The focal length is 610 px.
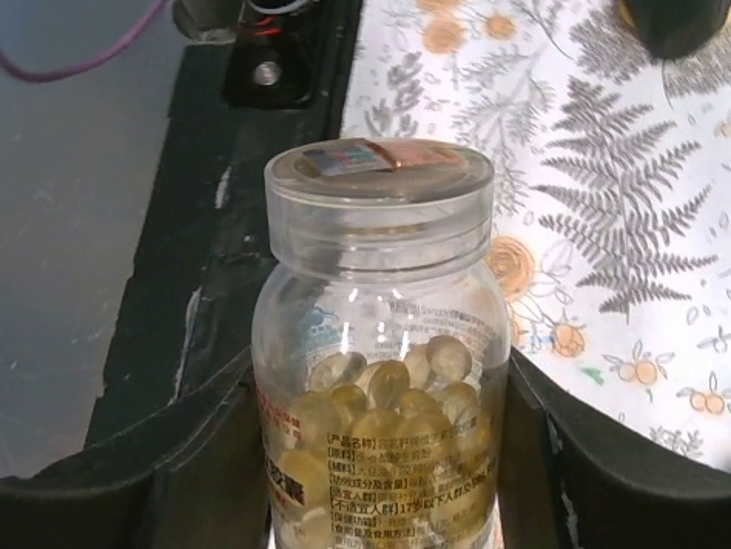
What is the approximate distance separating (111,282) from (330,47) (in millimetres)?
225

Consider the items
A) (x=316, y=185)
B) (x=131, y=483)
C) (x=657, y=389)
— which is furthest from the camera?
(x=657, y=389)

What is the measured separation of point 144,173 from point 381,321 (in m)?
0.39

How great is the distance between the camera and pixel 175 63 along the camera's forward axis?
46.9 centimetres

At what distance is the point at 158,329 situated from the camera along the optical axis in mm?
398

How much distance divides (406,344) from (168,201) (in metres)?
0.36

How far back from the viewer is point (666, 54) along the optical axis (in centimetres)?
11.7

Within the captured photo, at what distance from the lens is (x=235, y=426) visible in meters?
0.10

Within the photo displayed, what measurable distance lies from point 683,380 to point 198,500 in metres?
0.30

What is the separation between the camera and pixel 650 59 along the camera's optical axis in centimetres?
37.6

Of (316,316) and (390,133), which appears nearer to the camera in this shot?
(316,316)

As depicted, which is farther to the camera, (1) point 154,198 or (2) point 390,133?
(1) point 154,198

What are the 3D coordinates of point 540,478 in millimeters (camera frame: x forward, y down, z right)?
(96, 33, 28)

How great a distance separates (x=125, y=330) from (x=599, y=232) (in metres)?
0.31

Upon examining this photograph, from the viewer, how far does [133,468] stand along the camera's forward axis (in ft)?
0.25

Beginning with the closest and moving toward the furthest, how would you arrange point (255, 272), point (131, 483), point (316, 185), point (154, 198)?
point (131, 483) → point (316, 185) → point (255, 272) → point (154, 198)

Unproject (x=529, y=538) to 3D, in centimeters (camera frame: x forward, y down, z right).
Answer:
(10.3, 4.6, 2.9)

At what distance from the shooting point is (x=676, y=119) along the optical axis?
359 millimetres

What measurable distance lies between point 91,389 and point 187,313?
7.8cm

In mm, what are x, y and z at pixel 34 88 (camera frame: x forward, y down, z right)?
(497, -150, -267)

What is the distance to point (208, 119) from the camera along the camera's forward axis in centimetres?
44.4

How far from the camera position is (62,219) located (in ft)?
1.47

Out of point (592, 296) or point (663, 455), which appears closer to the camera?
point (663, 455)
